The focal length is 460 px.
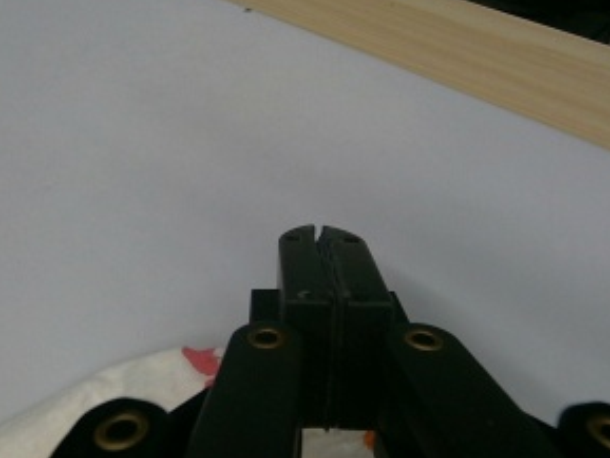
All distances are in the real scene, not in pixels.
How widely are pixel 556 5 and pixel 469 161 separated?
1.43m

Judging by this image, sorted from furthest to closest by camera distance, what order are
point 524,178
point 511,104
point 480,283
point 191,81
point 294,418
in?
point 511,104 → point 191,81 → point 524,178 → point 480,283 → point 294,418

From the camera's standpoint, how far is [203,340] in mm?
134

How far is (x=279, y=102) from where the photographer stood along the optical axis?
0.19 metres

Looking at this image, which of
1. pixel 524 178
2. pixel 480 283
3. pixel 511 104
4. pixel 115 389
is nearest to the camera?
pixel 115 389

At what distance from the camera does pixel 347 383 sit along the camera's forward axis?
80mm

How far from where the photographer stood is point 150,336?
0.441 feet

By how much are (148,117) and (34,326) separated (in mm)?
93

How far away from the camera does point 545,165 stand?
0.17m

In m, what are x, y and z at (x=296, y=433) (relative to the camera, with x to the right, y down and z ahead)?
(-0.001, 0.025, 0.056)

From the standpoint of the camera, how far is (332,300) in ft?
0.26

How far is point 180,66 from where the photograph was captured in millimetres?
201

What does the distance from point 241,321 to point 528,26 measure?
22.5 cm

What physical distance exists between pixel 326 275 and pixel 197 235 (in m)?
0.08

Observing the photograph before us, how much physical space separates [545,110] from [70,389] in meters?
0.22

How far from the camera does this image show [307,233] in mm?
110

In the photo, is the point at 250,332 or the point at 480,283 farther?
the point at 480,283

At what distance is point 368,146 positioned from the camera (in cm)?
17.6

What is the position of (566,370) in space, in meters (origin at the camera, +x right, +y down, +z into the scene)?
(0.072, 0.039, 0.131)

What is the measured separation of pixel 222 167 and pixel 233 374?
11.6cm

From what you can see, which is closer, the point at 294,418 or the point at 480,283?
the point at 294,418

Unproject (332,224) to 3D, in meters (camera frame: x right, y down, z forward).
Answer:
(0.009, -0.001, 0.157)
